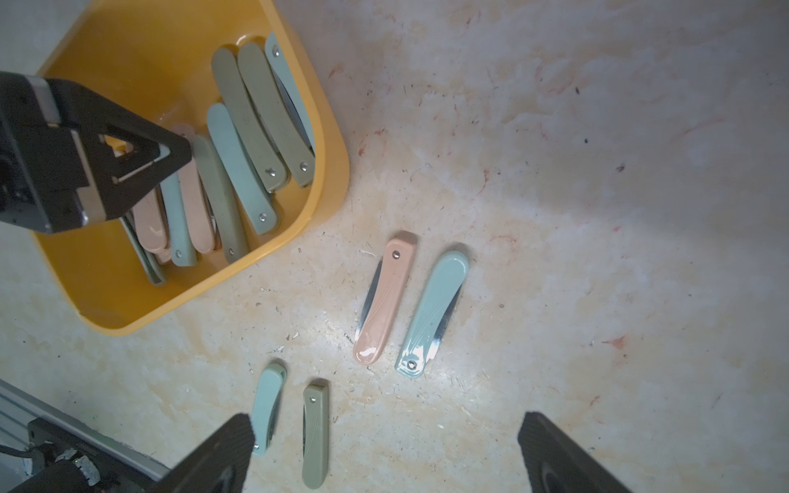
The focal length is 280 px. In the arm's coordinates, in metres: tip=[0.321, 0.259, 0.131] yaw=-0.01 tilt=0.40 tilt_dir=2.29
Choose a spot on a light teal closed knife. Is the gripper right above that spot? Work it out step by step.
Light teal closed knife: at (434, 311)
Spot straight below the gripper: (432, 309)
Offset right in the image ≈ 0.002 m
Offset up in the image ≈ -0.002 m
Image right, in the arm's axes = (cos(yaw), sin(yaw)) = (cos(-0.01), sin(-0.01)) = (1.000, -0.010)
Image up, in the arm's axes = (-sin(yaw), cos(yaw)) = (0.010, 1.000)
Move = offset right × image right + offset up × image up = 0.002 × (1.000, -0.010) + (-0.002) × (0.010, 1.000) = (0.002, -0.002) m
New position = tip + move = (0.321, 0.259) + (0.002, -0.002) = (0.323, 0.257) m
Distance to move = √(0.002² + (-0.002)²) = 0.003 m
Lined up (within 0.02 m)? 0.003 < 0.02, so yes
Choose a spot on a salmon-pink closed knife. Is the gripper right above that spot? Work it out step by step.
Salmon-pink closed knife: at (384, 299)
Spot straight below the gripper: (432, 309)
Offset right in the image ≈ -0.035 m
Offset up in the image ≈ 0.004 m
Image right, in the arm's axes = (cos(yaw), sin(yaw)) = (cos(-0.01), sin(-0.01)) = (1.000, -0.010)
Image up, in the arm's axes = (-sin(yaw), cos(yaw)) = (0.010, 1.000)
Move = offset right × image right + offset up × image up = -0.035 × (1.000, -0.010) + 0.004 × (0.010, 1.000) = (-0.035, 0.004) m
New position = tip + move = (0.321, 0.259) + (-0.035, 0.004) = (0.286, 0.263) m
Distance to move = √((-0.035)² + 0.004²) = 0.035 m
Lined up (within 0.02 m)? 0.035 ≥ 0.02, so no
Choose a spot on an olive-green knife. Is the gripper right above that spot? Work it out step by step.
Olive-green knife: at (314, 430)
Spot straight below the gripper: (432, 309)
Offset right in the image ≈ -0.101 m
Offset up in the image ≈ -0.116 m
Image right, in the arm's axes = (cos(yaw), sin(yaw)) = (cos(-0.01), sin(-0.01)) = (1.000, -0.010)
Image up, in the arm's axes = (-sin(yaw), cos(yaw)) = (0.010, 1.000)
Move = offset right × image right + offset up × image up = -0.101 × (1.000, -0.010) + (-0.116) × (0.010, 1.000) = (-0.102, -0.115) m
New position = tip + move = (0.321, 0.259) + (-0.102, -0.115) = (0.219, 0.144) m
Distance to move = √((-0.102)² + (-0.115)²) = 0.154 m
Lined up (within 0.02 m)? 0.154 ≥ 0.02, so no
